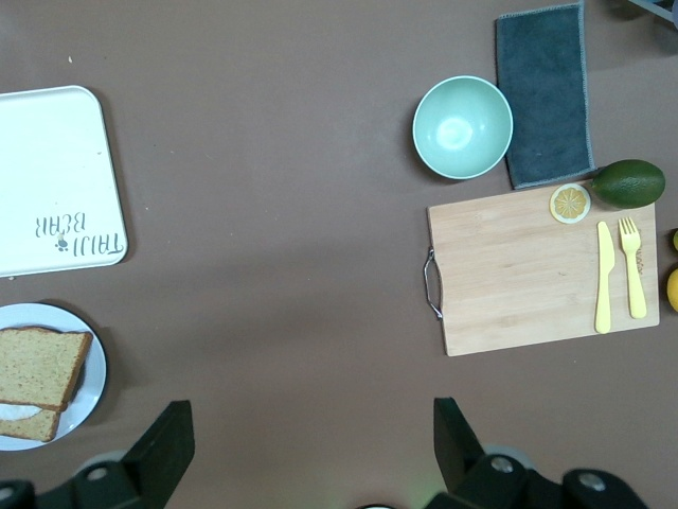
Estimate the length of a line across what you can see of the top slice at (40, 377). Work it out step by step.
True span ~ 11.9 cm
Edges: (38, 406), (46, 328)
Span in pixels = sqrt((46 - 38)**2 + (406 - 328)**2) = 78 px
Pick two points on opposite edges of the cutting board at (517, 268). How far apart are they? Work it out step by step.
True span ~ 32.2 cm
Edges: (440, 280), (655, 248)
Span in pixels = sqrt((655 - 440)**2 + (280 - 248)**2) = 217 px
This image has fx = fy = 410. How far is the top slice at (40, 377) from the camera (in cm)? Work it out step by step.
Distance = focal length * true span / span in pixels = 410 * 11.9 / 78 = 62.6 cm
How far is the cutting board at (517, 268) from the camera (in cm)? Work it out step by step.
Distance = focal length * true span / span in pixels = 410 * 32.2 / 217 = 60.8 cm
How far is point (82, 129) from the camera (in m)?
0.602
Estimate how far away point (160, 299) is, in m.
0.646
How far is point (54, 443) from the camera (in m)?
0.699
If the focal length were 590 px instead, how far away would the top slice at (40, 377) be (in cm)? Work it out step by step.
Distance = focal length * true span / span in pixels = 590 * 11.9 / 78 = 90.0 cm
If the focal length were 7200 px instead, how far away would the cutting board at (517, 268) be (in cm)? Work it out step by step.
Distance = focal length * true span / span in pixels = 7200 * 32.2 / 217 = 1068.4 cm
